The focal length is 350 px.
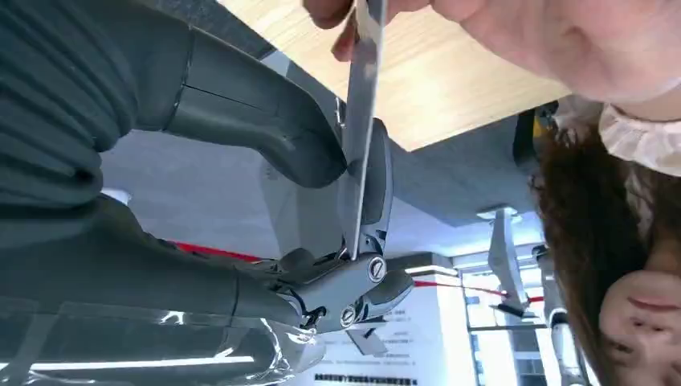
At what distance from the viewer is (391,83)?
1.492 ft

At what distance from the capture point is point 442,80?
1.498 feet

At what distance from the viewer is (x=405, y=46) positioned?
399 millimetres

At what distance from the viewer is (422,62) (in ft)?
1.390

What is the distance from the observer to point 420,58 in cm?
41.8

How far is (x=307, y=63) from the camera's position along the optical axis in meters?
0.413

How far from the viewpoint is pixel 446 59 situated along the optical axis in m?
0.422

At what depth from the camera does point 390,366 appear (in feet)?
15.824

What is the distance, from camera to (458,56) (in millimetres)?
418

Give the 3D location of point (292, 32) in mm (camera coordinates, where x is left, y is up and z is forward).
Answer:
(52, 174, 371)
